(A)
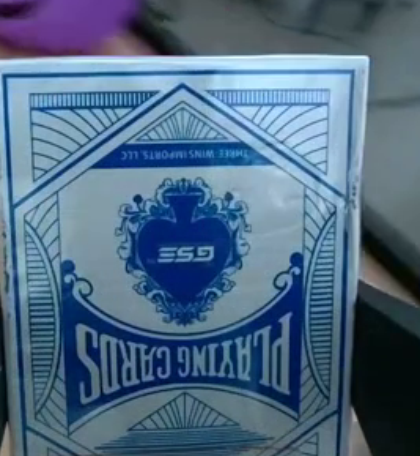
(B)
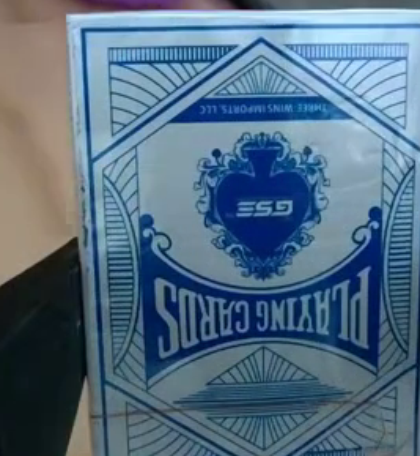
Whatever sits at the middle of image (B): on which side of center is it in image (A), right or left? left
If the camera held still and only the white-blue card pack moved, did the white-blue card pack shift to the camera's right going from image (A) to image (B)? yes
